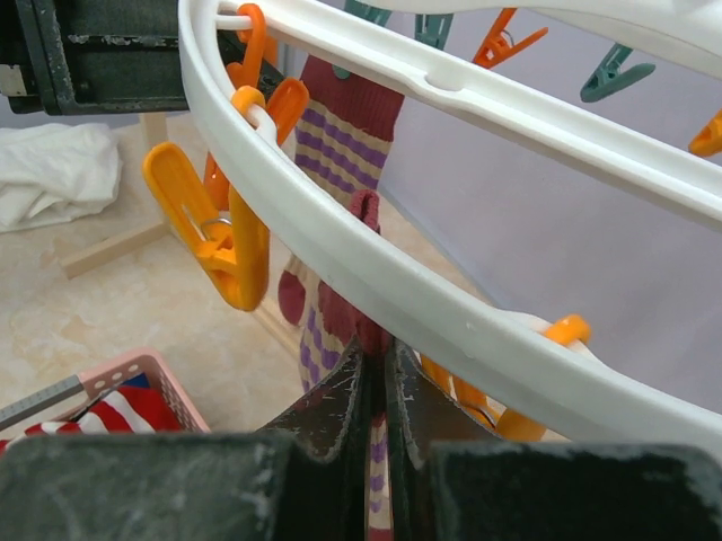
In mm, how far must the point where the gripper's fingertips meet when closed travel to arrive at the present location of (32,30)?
147

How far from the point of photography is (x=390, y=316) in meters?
0.094

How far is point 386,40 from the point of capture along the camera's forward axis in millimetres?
143

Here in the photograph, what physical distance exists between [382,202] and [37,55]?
25.46 inches

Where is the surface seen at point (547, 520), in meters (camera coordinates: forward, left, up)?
(0.029, -0.012, -0.015)

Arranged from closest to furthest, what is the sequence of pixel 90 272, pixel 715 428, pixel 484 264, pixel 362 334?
pixel 715 428
pixel 362 334
pixel 90 272
pixel 484 264

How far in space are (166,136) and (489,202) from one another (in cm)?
41.0

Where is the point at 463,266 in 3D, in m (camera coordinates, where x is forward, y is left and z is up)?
(0.731, -0.155, 0.006)

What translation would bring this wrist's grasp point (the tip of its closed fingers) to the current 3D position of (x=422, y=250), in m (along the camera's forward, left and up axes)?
(0.584, -0.087, 0.051)

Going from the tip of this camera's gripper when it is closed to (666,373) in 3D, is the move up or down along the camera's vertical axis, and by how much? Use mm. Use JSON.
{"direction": "down", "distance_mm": 98}

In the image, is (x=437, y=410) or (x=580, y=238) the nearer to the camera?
(x=437, y=410)

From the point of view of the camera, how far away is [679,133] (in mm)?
444

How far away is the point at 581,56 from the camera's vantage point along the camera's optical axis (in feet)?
1.608

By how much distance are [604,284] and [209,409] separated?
0.470 meters

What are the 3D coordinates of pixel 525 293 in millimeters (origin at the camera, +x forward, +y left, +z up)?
(663, -228, -32)

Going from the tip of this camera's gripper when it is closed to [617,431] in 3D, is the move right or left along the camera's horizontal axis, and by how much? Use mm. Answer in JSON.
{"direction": "right", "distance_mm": 39}

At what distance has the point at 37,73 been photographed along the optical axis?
163 mm

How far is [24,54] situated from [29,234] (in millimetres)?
545

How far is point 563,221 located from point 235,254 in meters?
0.529

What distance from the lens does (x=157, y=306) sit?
1.943 ft

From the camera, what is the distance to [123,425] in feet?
1.290

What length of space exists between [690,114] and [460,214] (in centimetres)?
32.9

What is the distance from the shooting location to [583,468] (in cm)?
3.1

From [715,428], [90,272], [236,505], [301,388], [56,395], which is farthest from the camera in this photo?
[90,272]

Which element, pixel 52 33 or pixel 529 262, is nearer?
pixel 52 33

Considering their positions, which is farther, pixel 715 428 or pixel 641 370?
pixel 641 370

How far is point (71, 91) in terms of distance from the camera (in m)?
0.170
